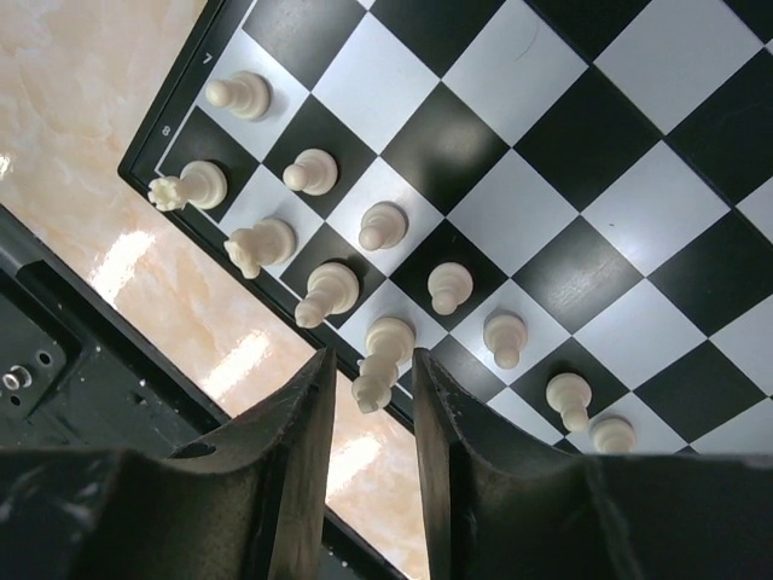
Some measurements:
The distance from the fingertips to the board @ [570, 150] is 91 millimetres.
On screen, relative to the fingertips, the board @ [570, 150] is higher.
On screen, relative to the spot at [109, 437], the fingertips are higher.
